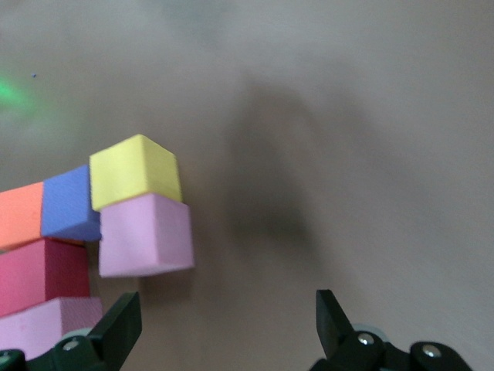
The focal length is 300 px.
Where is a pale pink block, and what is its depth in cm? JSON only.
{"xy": [32, 330], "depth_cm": 25.6}
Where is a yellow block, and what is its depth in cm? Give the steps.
Position in the image: (136, 166)
Endpoints: (91, 175), (176, 166)
Size in pixels = √((176 − 91)² + (175 − 166)²) = 85 px
Real size ≈ 8.3 cm
Depth = focal length × real size ÷ size in pixels = 300 × 8.3 ÷ 85 = 29.3 cm
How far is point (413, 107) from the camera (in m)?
0.261
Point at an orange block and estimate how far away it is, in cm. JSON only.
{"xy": [19, 202], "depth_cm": 30.7}
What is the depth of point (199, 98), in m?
0.345
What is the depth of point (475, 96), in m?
0.247
